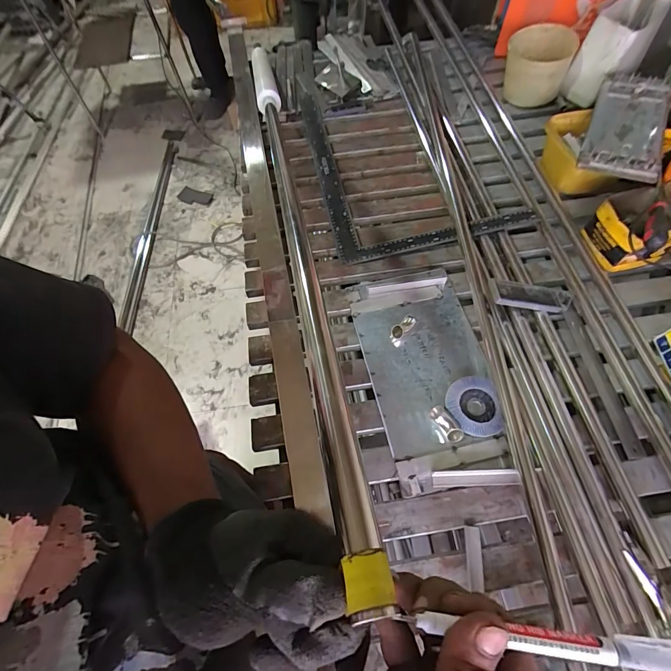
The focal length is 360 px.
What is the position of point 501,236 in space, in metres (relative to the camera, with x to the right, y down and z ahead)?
(0.324, -0.195, 0.711)

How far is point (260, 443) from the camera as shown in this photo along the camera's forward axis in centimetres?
57.2

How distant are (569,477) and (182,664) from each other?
523 millimetres

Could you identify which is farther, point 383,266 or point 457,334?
point 383,266

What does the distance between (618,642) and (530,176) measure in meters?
0.849

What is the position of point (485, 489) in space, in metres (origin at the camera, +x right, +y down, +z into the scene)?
(0.217, 0.222, 0.523)

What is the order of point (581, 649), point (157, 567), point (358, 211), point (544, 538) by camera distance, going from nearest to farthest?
1. point (581, 649)
2. point (157, 567)
3. point (544, 538)
4. point (358, 211)

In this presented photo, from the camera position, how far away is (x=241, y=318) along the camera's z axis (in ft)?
5.532

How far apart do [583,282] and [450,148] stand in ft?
1.407

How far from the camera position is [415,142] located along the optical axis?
34.45 inches

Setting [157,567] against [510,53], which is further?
[510,53]

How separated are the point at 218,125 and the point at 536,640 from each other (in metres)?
2.654

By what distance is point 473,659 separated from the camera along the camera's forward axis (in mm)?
173

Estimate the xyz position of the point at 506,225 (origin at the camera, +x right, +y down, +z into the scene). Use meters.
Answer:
(0.338, -0.216, 0.715)

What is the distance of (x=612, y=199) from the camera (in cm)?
66.8

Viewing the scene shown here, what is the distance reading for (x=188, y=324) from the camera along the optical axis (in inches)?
67.16

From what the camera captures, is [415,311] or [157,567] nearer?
[157,567]

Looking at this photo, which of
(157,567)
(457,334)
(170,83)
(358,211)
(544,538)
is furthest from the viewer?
(170,83)

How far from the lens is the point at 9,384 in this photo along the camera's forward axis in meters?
0.243

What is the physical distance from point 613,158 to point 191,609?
89.7cm

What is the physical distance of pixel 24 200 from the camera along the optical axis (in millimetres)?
2092

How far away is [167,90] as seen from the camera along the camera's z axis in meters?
2.288

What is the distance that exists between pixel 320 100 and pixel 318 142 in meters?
0.205
